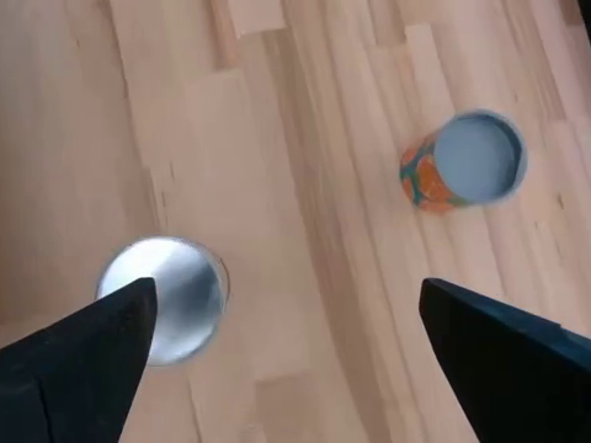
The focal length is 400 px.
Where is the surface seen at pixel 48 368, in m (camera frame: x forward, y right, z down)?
(0.057, -0.037, 0.022)

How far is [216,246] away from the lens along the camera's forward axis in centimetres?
30.5

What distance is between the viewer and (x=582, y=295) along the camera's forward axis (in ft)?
1.134

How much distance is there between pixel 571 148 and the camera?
0.357 metres

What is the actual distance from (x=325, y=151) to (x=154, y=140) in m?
0.136

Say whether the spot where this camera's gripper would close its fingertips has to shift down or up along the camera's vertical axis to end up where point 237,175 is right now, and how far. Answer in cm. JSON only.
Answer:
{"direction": "up", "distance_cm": 5.5}

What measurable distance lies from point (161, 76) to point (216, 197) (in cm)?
10.7

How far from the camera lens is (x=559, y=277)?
1.130ft

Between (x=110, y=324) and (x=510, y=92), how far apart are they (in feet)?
1.232

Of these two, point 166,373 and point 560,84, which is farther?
point 560,84

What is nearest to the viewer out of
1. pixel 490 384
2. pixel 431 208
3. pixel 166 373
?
pixel 490 384

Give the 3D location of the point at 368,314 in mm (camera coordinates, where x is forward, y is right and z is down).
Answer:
(318, 56, 72)

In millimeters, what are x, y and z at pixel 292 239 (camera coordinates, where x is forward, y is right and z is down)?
(314, -3, 14)

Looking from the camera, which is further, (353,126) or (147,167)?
(353,126)

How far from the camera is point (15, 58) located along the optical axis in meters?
0.296

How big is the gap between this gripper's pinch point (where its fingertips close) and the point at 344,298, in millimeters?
214

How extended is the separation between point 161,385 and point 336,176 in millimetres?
209

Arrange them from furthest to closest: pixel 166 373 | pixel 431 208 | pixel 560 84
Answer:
1. pixel 560 84
2. pixel 431 208
3. pixel 166 373

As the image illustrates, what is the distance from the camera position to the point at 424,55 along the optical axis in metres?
0.345

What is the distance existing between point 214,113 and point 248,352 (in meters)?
0.188

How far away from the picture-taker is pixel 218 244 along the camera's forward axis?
0.305 m

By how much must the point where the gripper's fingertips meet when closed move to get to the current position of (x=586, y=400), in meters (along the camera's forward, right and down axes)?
(-0.045, 0.044, 0.008)

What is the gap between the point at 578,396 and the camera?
0.065m

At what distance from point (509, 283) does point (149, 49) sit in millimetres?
346

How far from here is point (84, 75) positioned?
302 millimetres

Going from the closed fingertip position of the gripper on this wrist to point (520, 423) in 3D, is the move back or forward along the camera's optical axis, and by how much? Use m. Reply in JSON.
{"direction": "back", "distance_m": 0.033}
